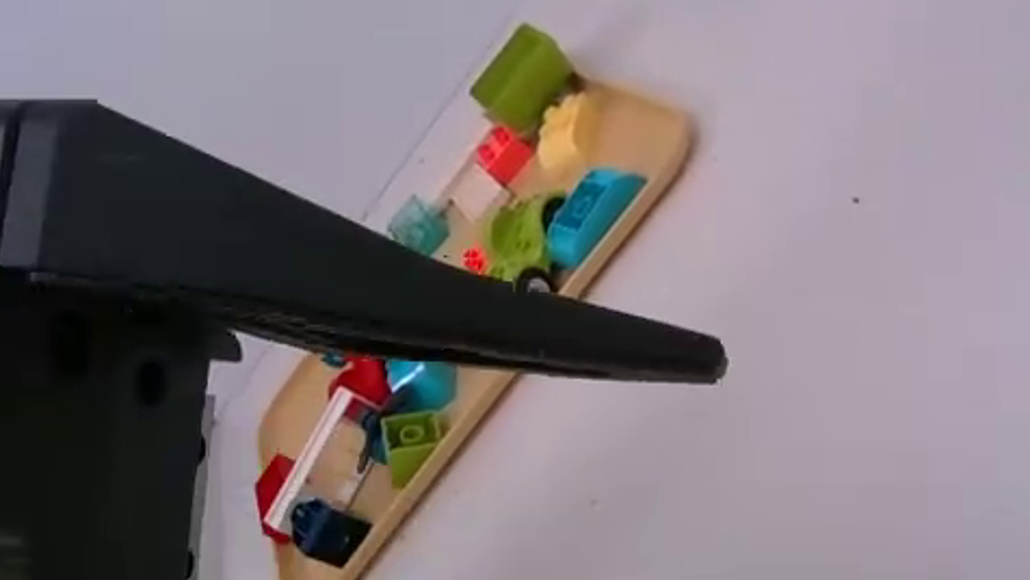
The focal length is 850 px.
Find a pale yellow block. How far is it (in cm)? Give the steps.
Location: (570, 128)
Edges: (553, 175), (581, 91)
Size in pixels = sqrt((581 - 553)^2 + (175 - 91)^2) = 89 px
Actual size: about 5.9 cm
Distance from the camera = focal length * actual size / size in pixels = 850 * 5.9 / 89 = 56.3 cm
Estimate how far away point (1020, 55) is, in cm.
33.0
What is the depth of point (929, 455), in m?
0.279
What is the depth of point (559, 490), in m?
0.408
